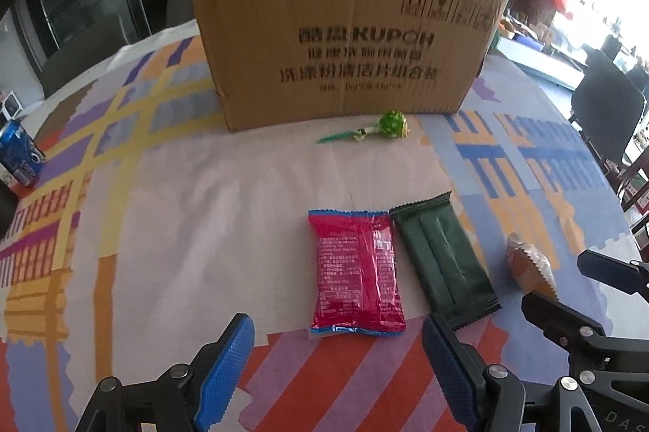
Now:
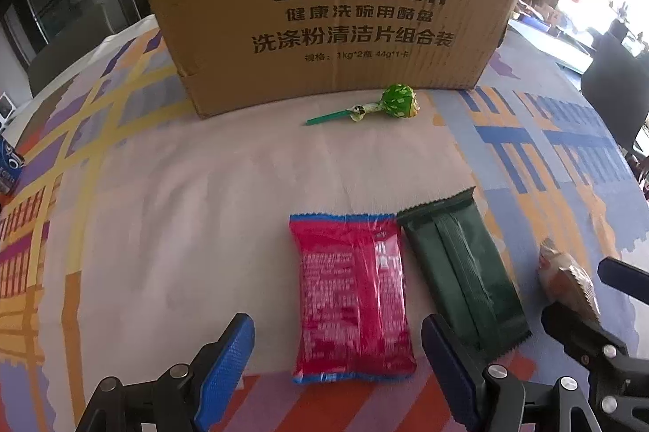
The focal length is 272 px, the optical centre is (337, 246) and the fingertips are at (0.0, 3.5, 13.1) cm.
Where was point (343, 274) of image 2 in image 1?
[350, 252]
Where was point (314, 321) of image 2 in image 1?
[328, 285]
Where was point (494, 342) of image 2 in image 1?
[468, 311]
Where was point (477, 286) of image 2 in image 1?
[452, 266]
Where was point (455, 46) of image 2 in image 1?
[440, 79]
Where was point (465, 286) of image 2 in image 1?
[442, 266]
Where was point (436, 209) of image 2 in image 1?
[419, 208]
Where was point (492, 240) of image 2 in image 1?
[465, 233]
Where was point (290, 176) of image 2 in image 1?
[307, 182]
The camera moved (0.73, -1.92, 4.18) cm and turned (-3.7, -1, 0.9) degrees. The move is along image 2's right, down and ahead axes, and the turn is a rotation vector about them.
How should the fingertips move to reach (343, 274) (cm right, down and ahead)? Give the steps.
In image 1: (350, 252)
Lens distortion: small
Without the rotation = (350, 252) rotated by (3.7, 1, -0.9) degrees = (355, 234)
Parallax in y = 234 − 274 = -40 px
Pixels from centre = 234 − 246 = -12 px
Depth = (focal length × move down − pixels from centre × move ahead) ÷ parallax = (272 × (-1.92) − (-12) × 4.18) ÷ (-40) = (-522.24 − (-50.16)) ÷ (-40) = -472.08 ÷ (-40) = 11.8 cm
Right of the camera = (x − centre x) × depth ÷ focal length = (343 − 337) × 11.8 ÷ 272 = 0.3 cm
Down from the camera = (y − centre y) × depth ÷ focal length = (274 − 246) × 11.8 ÷ 272 = 1.2 cm
Offset = (right, down, depth) − fingertips = (0.3, 1.2, 11.8) − (0.0, 3.5, 13.1) = (0.3, -2.3, -1.3) cm
Would closing now pinch that exact spot? no
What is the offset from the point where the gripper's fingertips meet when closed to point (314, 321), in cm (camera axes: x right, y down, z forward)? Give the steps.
In image 1: (328, 285)
Lens distortion: small
Without the rotation = (328, 285) rotated by (3.7, 1, -0.9) degrees = (333, 267)
Parallax in y = 267 − 321 = -54 px
Pixels from centre = 267 − 246 = 21 px
Depth = (focal length × move down − pixels from centre × move ahead) ÷ parallax = (272 × (-1.92) − 21 × 4.18) ÷ (-54) = (-522.24 − 87.78) ÷ (-54) = -610.02 ÷ (-54) = 11.3 cm
Right of the camera = (x − centre x) × depth ÷ focal length = (314 − 337) × 11.3 ÷ 272 = -1.0 cm
Down from the camera = (y − centre y) × depth ÷ focal length = (321 − 246) × 11.3 ÷ 272 = 3.1 cm
Offset = (right, down, depth) − fingertips = (-1.0, 3.1, 11.3) − (0.0, 3.5, 13.1) = (-1.0, -0.4, -1.8) cm
Would closing now pinch that exact spot? yes
